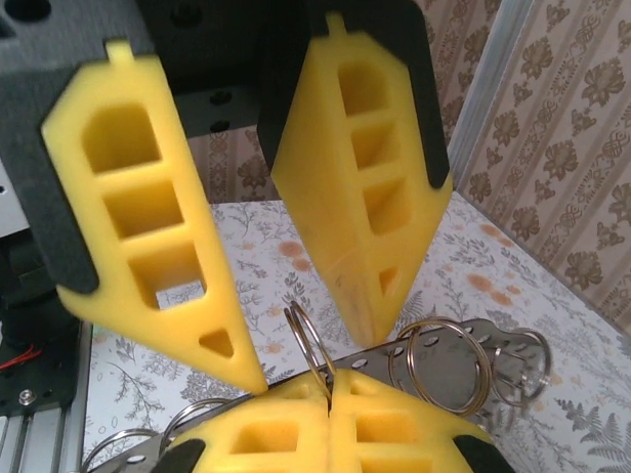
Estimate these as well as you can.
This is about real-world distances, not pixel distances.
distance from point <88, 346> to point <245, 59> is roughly 17 in
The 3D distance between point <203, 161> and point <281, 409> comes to 28 in.
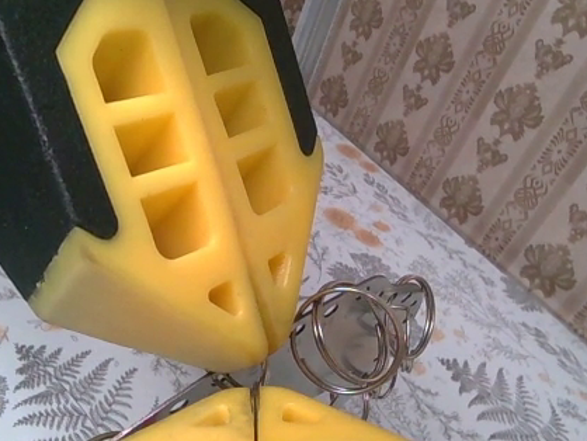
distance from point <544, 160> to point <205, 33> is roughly 26 in
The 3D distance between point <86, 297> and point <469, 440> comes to 18 in.
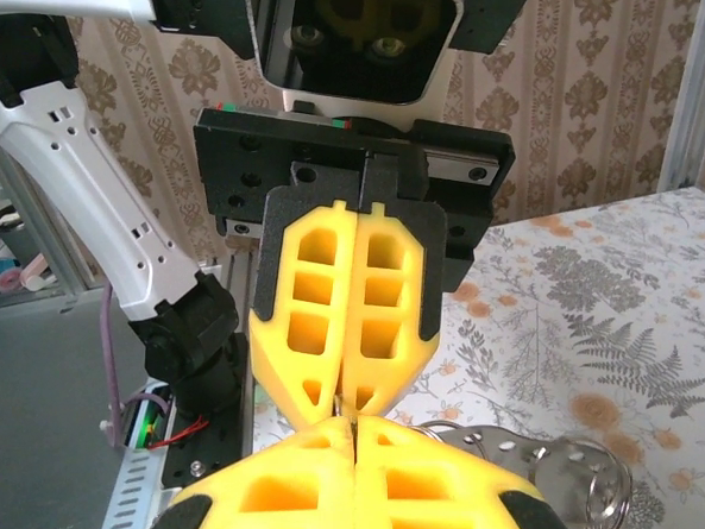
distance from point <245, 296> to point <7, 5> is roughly 17 in
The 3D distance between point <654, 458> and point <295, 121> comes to 16 in.
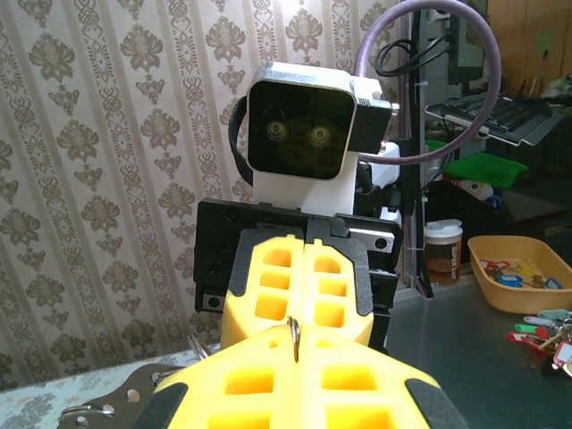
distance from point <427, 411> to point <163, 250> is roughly 27 in
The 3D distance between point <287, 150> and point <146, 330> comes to 28 in.
